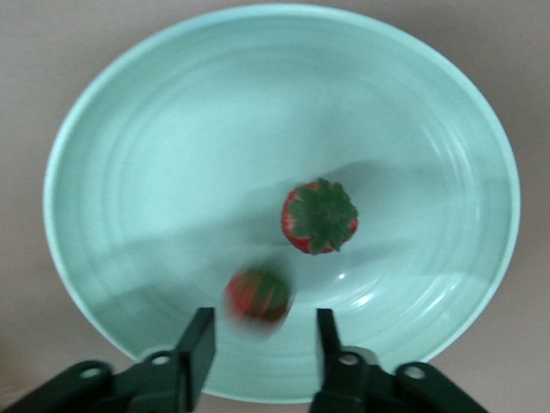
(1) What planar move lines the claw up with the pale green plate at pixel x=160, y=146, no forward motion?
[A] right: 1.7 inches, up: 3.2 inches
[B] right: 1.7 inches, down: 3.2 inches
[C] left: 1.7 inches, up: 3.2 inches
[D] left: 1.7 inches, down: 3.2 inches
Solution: C
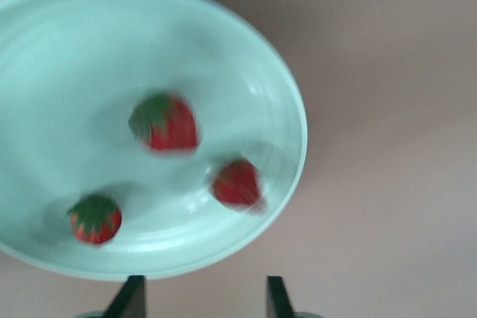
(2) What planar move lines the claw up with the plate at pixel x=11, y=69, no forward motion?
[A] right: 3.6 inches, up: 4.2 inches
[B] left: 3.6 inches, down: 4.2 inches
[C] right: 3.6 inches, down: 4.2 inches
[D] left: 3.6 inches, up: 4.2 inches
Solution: D
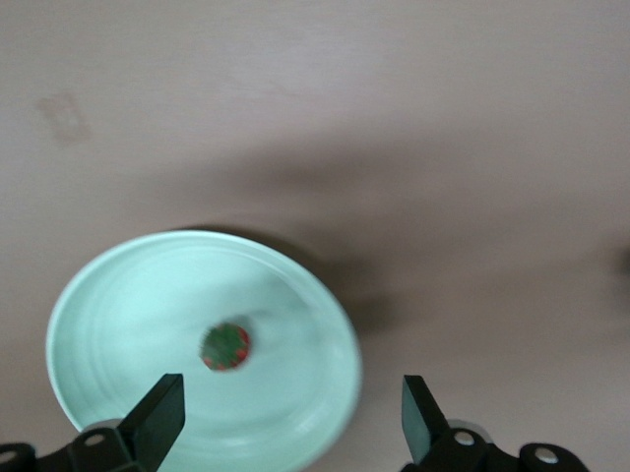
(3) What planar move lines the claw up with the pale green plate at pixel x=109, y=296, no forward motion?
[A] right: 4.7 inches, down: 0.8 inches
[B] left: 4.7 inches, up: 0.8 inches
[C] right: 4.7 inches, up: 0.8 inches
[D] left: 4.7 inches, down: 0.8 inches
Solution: B
